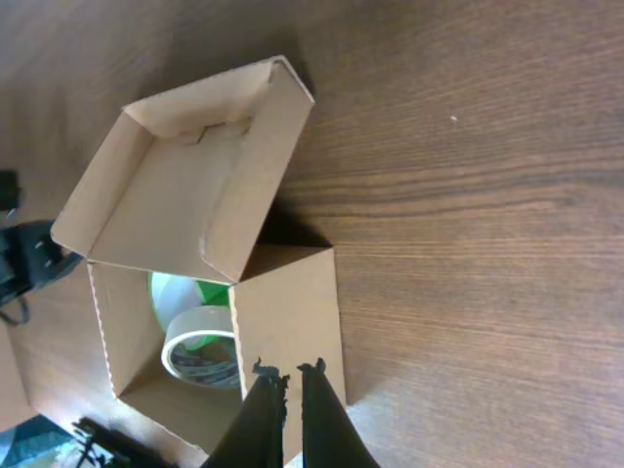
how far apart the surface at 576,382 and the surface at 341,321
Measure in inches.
6.0

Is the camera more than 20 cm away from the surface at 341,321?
yep

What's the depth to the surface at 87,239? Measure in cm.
35.8

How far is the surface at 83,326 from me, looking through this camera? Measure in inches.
25.5

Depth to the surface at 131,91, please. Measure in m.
0.436

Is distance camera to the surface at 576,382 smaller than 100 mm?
nope

